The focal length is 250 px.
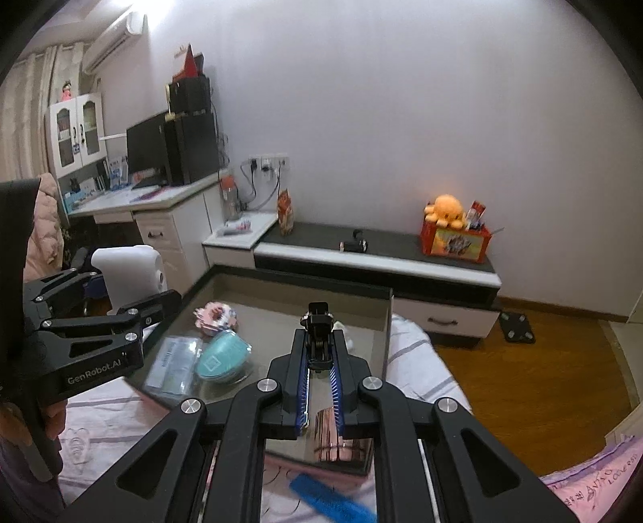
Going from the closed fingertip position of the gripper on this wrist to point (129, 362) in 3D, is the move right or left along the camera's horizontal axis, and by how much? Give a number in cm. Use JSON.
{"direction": "left", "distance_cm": 10.0}

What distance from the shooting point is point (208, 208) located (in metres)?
1.200

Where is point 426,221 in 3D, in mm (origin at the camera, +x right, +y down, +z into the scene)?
(524, -256, 1086)

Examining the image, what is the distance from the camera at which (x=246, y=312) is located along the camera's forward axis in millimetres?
365

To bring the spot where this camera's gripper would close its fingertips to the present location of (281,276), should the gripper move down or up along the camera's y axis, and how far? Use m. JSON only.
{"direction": "up", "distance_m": 0.034}

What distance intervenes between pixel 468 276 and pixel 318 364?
1.078 meters

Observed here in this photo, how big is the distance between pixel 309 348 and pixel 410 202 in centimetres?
125.7

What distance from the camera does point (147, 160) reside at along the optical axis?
3.998ft

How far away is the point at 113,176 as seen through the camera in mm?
1494

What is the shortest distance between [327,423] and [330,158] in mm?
1221

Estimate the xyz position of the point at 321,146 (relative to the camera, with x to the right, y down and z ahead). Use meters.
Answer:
(0.024, -0.657, 1.143)

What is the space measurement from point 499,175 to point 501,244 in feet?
1.356

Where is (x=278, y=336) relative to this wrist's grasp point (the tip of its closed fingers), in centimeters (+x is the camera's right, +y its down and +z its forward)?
(-5.3, 4.6, 20.0)

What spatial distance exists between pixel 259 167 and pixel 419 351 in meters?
1.285

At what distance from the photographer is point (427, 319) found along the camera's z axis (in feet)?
3.540

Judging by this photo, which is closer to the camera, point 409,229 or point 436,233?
point 436,233

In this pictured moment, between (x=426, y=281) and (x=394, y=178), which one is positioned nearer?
(x=426, y=281)

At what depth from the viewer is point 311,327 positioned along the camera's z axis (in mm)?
113

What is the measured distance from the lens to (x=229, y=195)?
50.35 inches

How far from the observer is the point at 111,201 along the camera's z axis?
1.136m

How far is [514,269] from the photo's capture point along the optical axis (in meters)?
1.191

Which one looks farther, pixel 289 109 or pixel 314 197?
pixel 314 197

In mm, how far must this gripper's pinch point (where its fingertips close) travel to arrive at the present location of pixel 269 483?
174

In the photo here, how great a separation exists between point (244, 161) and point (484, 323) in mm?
1553

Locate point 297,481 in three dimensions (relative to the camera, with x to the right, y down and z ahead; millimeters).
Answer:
(-17, 189, 169)
